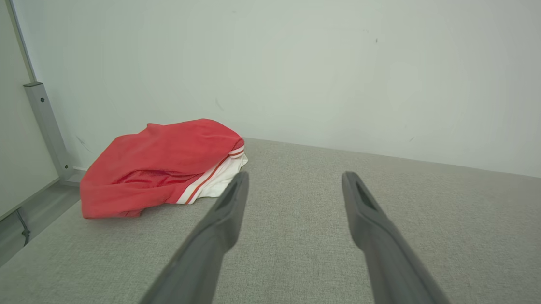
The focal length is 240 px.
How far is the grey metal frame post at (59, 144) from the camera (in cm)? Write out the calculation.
True span ≈ 32.3 cm
Edges: (34, 81), (75, 185)
Apparent span = √((75 - 34)² + (185 - 81)²) = 112 px
Depth = focal length × true span / apparent span = 240 × 32.3 / 112 = 69.2 cm
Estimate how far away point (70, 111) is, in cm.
66.5
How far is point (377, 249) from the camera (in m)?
0.07
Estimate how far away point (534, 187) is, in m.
0.48
